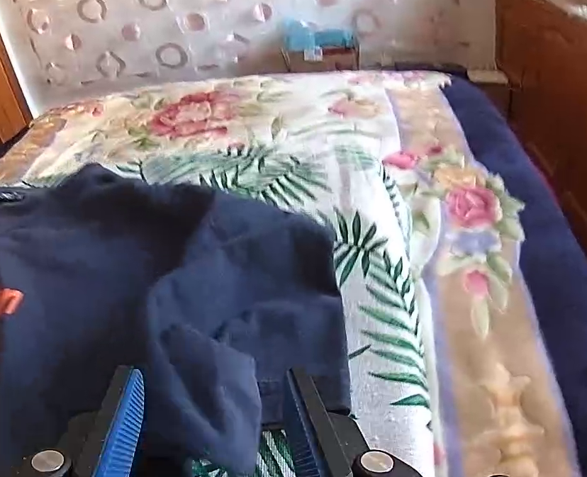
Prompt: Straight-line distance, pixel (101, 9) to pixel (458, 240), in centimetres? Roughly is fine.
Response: Straight line: 194 centimetres.

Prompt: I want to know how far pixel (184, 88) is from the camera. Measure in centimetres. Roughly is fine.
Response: About 140 centimetres from the camera.

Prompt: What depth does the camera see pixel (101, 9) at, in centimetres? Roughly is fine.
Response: Close to 182 centimetres.

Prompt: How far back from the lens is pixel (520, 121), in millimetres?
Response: Looks like 1648 millimetres.

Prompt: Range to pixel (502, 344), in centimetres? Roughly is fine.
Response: Close to 55 centimetres.

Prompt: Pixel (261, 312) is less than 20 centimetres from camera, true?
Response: nope

